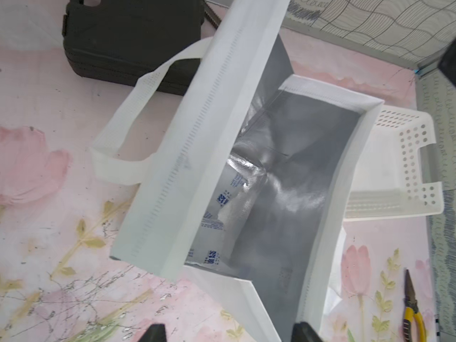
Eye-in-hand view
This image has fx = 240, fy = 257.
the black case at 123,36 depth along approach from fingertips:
13 in
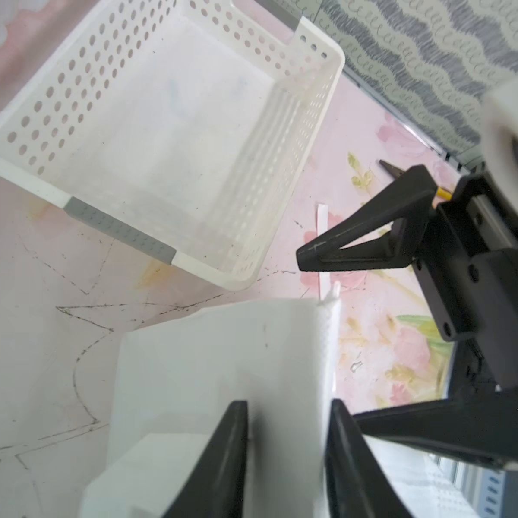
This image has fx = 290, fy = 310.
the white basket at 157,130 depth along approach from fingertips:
11 in
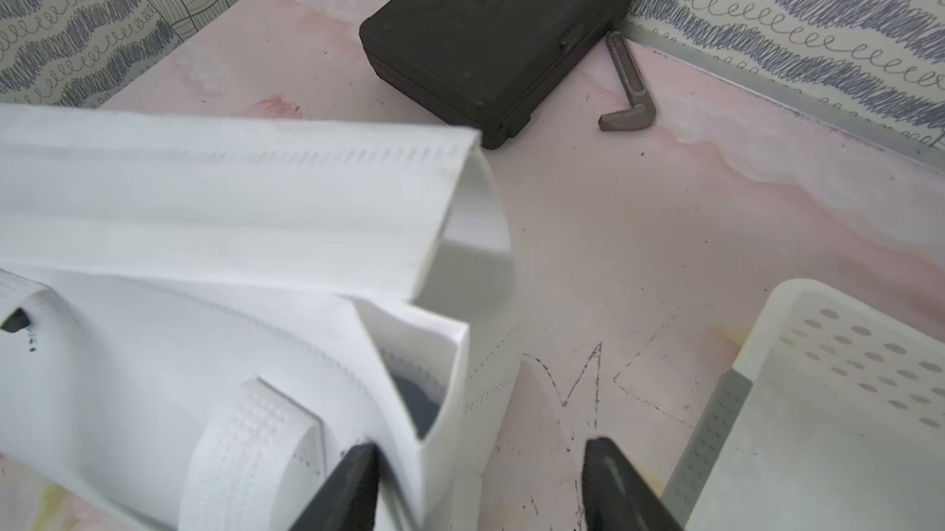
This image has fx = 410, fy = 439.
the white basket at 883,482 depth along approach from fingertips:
4 in
